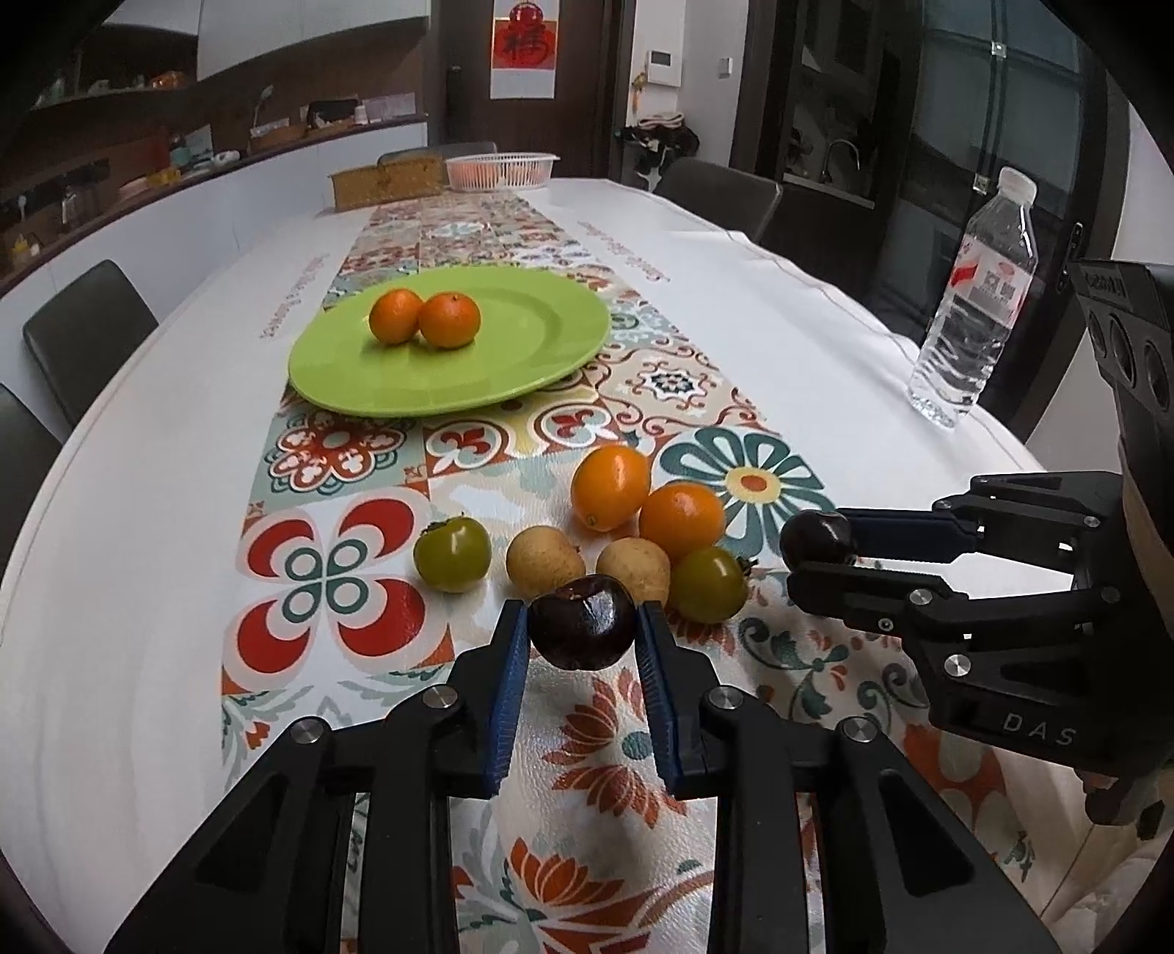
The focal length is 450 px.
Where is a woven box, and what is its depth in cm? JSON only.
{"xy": [413, 177], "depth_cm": 75.1}
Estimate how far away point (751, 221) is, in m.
0.60
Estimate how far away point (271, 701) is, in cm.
12.2
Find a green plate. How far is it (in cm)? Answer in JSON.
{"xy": [544, 326], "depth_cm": 29.7}
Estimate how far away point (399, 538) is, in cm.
17.7
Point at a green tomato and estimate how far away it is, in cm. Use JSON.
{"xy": [454, 551], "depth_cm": 15.0}
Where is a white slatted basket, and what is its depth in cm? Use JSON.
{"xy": [491, 170], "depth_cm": 77.7}
